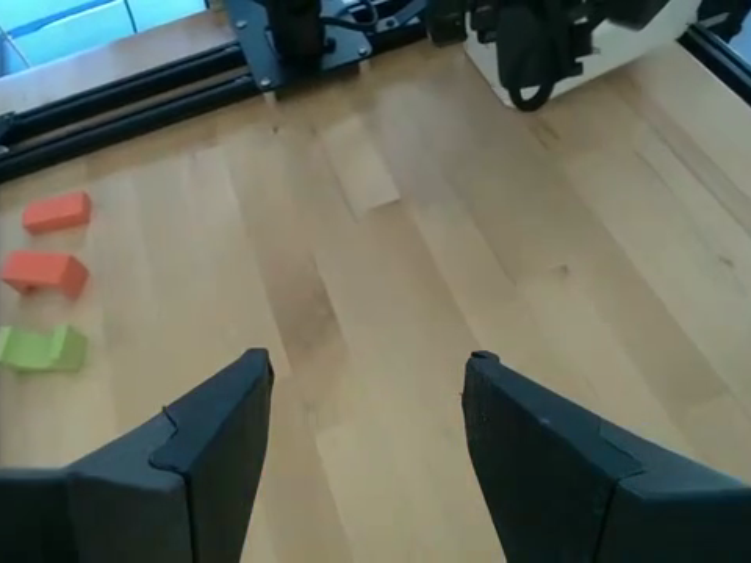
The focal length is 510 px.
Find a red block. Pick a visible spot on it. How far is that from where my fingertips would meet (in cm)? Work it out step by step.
Where the fingertips would meet: pixel (367, 375), depth: about 11.0 cm
Red block: pixel (36, 271), depth: about 44.4 cm
Forward = object depth - fingertip depth = 44.4 - 11.0 = 33.4 cm
Right of the fingertips: about -26.0 cm
Down from the fingertips: about -3.3 cm
Straight-line distance = sqrt(forward^2 + right^2 + down^2) = sqrt(33.4^2 + (-26.0)^2 + (-3.3)^2) = 42.5 cm
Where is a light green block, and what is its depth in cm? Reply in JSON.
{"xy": [28, 351], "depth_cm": 41.7}
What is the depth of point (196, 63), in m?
0.56
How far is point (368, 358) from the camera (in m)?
0.39
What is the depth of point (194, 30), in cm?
61.0
